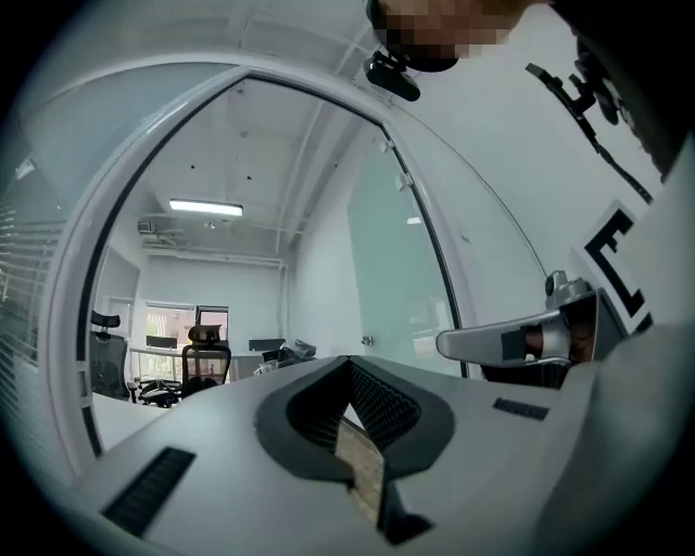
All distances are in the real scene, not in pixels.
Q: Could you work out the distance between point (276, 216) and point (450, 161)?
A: Around 372 cm.
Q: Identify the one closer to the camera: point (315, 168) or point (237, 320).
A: Point (315, 168).
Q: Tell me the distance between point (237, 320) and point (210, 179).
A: Around 311 cm.
